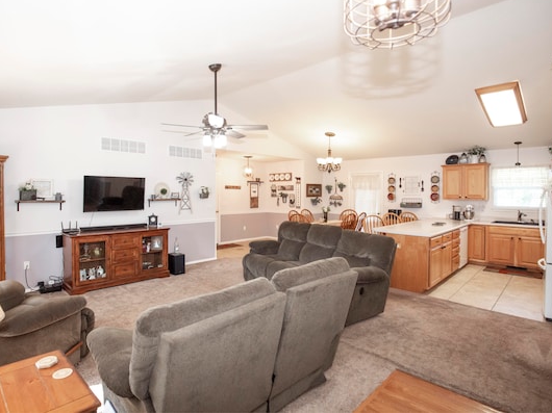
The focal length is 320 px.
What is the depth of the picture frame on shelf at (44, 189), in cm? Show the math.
Endpoints: (31, 182), (53, 182)
Actual span ≈ 33.1 cm
Span in the image = 53 − 31 = 22 px
Depth = focal length × actual span / span in the image = 320 × 33.1 / 22 = 481.5 cm
